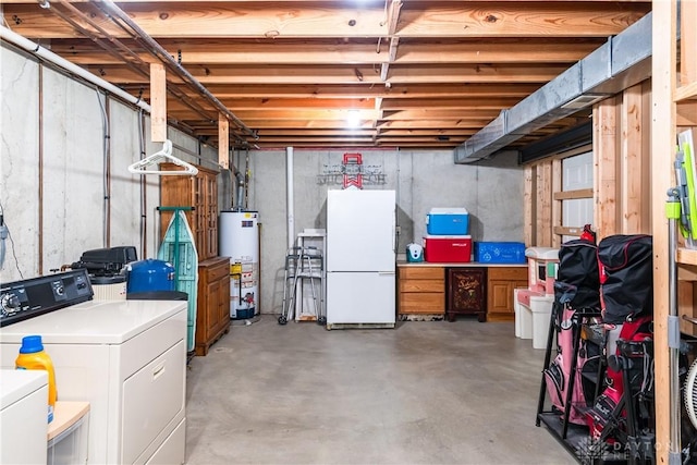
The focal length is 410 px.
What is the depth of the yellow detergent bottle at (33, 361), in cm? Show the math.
Edges: (21, 341), (53, 415)
True size ≈ 29.6 cm
Apparent size = sqrt((53 - 21)^2 + (415 - 341)^2) = 81 px
Distance = focal length * true size / apparent size = 410 * 29.6 / 81 = 149.8 cm
